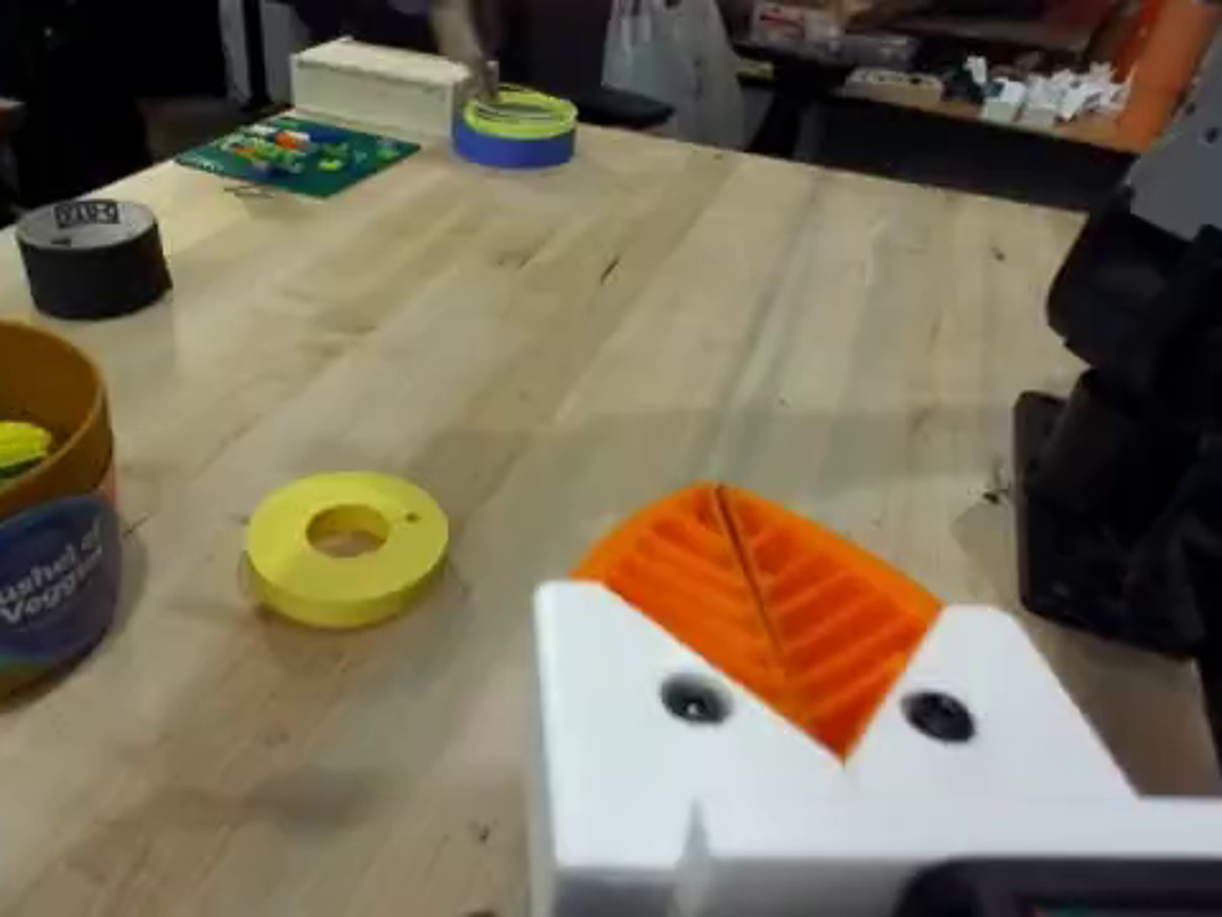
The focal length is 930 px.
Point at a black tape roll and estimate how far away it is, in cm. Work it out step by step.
Pixel: (87, 240)
Edge pixels: (25, 273), (159, 243)
Size in pixels = √((159 − 25)² + (273 − 243)²) = 137 px
Physical size ≈ 8.3 cm
Depth = focal length × physical size / size in pixels = 930 × 8.3 / 137 = 56.3 cm
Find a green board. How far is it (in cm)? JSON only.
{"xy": [342, 154], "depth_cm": 84.5}
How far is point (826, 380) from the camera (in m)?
0.572
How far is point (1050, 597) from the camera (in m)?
0.410
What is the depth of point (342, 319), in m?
0.604
